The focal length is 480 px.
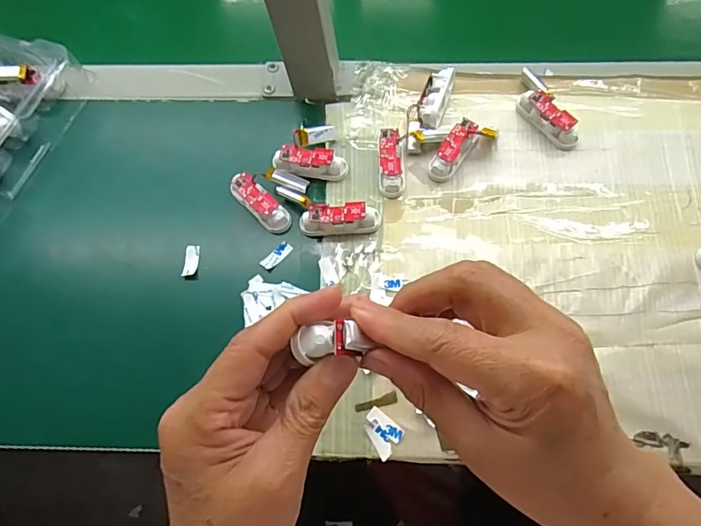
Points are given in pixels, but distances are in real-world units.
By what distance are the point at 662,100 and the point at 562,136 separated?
0.337ft

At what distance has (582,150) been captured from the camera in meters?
0.394

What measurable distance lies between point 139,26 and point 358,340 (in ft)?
2.850

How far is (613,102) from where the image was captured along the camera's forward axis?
407 millimetres

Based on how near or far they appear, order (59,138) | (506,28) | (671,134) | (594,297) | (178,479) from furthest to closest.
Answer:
(506,28), (59,138), (671,134), (594,297), (178,479)

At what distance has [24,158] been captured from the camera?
44.2 cm

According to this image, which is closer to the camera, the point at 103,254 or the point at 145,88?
the point at 103,254

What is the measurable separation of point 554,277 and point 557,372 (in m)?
0.206

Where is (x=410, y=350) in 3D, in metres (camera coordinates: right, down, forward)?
(0.025, 0.036, 0.195)

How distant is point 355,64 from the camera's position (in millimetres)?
445

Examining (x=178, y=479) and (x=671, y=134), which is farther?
(x=671, y=134)

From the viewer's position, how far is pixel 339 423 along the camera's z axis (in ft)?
1.085

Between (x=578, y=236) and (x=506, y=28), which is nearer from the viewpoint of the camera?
(x=578, y=236)

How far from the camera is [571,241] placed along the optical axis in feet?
1.185

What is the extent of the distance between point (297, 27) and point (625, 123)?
0.285 meters

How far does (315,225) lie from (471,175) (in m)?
0.136

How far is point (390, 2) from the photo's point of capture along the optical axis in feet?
2.585

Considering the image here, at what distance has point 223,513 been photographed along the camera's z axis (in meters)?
0.194

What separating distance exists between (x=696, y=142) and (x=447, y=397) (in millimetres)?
348

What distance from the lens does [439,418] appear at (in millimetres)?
200

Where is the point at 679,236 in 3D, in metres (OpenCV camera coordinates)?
(0.255, -0.020, 0.353)

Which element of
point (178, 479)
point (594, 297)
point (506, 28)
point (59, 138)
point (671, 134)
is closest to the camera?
point (178, 479)

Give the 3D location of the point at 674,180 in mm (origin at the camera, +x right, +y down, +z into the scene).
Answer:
(265, -68, 372)
